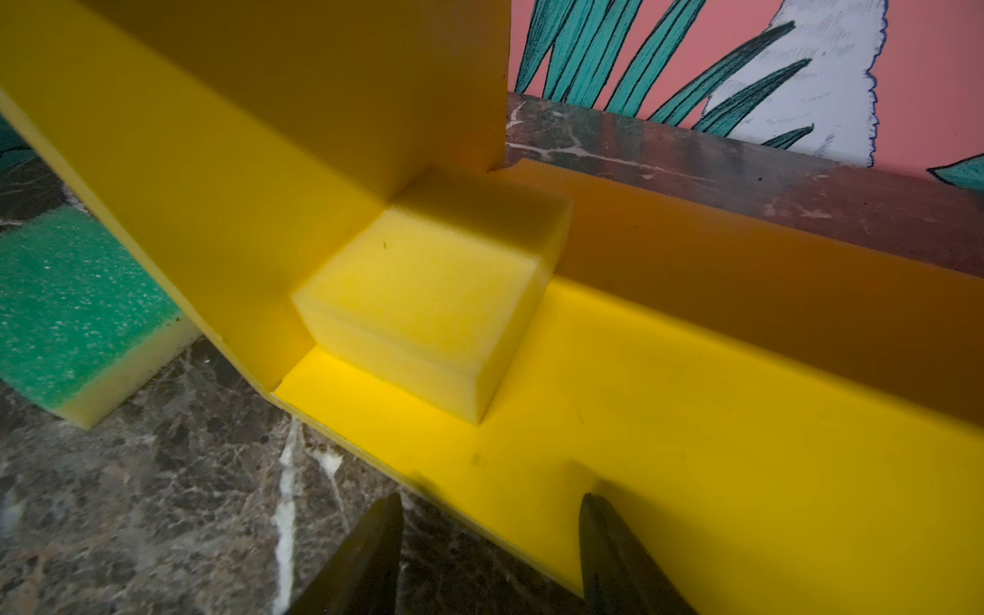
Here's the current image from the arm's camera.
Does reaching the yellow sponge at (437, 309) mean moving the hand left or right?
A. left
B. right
A
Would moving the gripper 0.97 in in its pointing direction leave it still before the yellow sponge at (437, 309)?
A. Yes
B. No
A
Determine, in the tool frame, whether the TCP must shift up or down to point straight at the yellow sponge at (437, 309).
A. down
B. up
B
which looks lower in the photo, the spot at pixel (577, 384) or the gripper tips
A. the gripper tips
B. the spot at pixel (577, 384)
A
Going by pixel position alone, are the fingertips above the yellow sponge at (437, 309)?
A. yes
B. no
B
